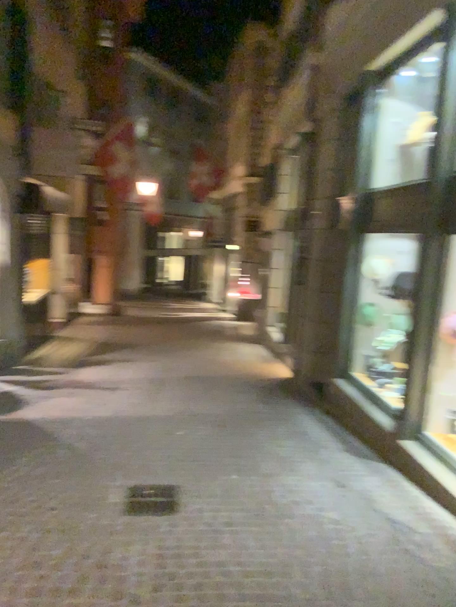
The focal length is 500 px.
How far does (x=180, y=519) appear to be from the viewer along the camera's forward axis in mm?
3428

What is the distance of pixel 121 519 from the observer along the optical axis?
11.1ft

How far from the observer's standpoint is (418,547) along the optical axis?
10.4ft

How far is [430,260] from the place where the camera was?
14.4 ft

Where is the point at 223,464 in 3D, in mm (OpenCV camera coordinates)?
(-34, 1482, 4441)

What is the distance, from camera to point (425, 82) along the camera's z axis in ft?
15.0

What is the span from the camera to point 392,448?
4578 mm

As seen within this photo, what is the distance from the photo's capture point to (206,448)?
15.8ft

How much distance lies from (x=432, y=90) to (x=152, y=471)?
4064 mm

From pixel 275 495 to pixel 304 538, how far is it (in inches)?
25.0

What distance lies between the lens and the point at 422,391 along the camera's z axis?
462cm

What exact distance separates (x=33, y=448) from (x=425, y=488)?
3347mm

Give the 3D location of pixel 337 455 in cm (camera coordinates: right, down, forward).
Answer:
(105, 151, 479)

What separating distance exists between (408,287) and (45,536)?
11.7ft

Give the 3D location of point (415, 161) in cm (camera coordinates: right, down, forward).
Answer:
(169, -122, 453)

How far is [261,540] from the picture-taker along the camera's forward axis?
3.19 meters
